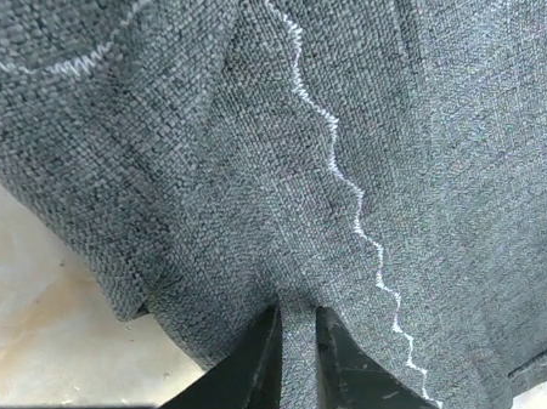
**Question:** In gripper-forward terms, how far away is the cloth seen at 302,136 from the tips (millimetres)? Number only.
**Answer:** 24

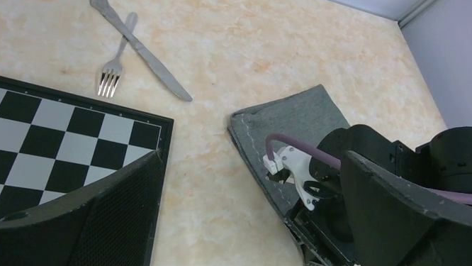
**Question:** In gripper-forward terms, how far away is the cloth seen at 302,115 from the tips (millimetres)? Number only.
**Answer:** 288

